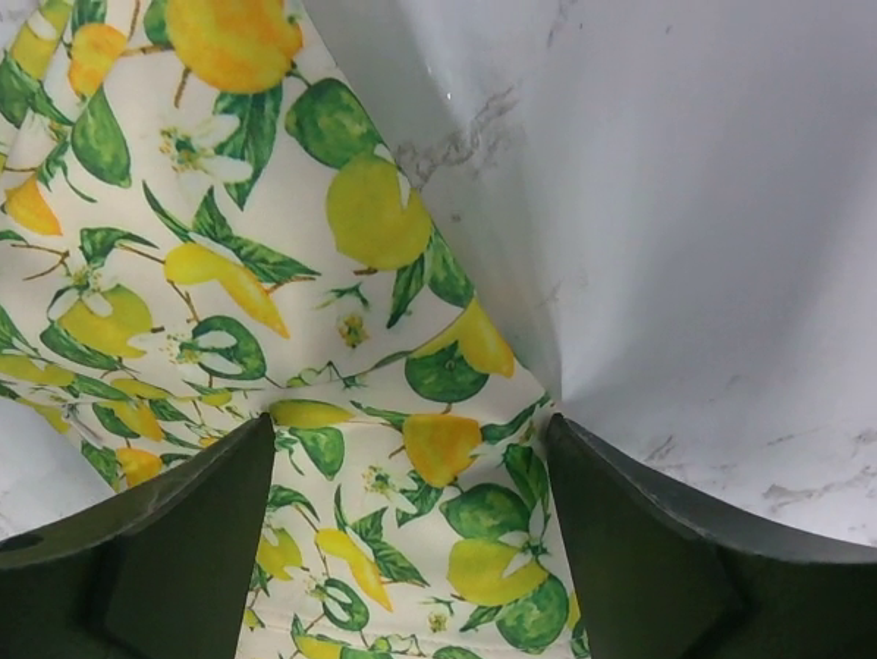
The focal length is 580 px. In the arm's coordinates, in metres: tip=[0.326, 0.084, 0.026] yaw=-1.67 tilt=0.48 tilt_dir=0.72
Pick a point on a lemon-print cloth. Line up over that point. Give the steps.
Lemon-print cloth: at (195, 248)
Where the gripper would land: (409, 433)
Gap right in the picture ≈ -0.049 m
Gap up in the picture ≈ 0.047 m
Picture right, in the arm's axes = (cos(yaw), sin(yaw)) = (cos(-1.67), sin(-1.67)) = (-0.099, -0.995)
Picture up, in the arm's axes = (-sin(yaw), cos(yaw)) = (0.995, -0.099)
Move = gap right × picture right + gap up × picture up = -0.049 × (-0.099, -0.995) + 0.047 × (0.995, -0.099) = (0.052, 0.044) m
Target = tip + move = (0.326, 0.084) + (0.052, 0.044) = (0.378, 0.128) m
Length of the move = √(0.052² + 0.044²) = 0.068 m
Already lined up (within 0.02 m)? 0.068 ≥ 0.02, so no
